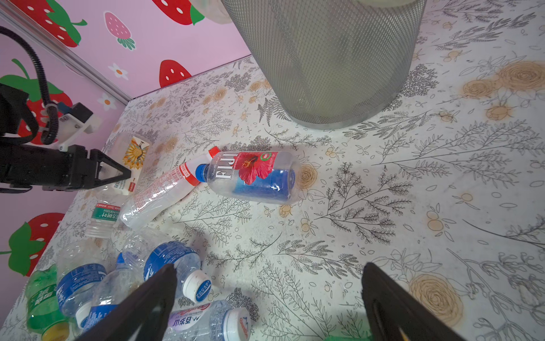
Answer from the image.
Sweeping the gripper from the image's left edge toward its right edge, which object does it meet first, the Fiji bottle at 248,175 or the white-capped bottle at 150,250?
[A] the Fiji bottle [B] the white-capped bottle
Answer:
B
Suppose the photo is turned upside down. Does the Fiji bottle at 248,175 end up nearer the top than the white-capped bottle at 150,250?
[A] yes [B] no
Answer:
B
With the camera held level facing north, which way from centre lies the white-capped bottle at 150,250, west or east?
[A] east [B] west
Answer:
B
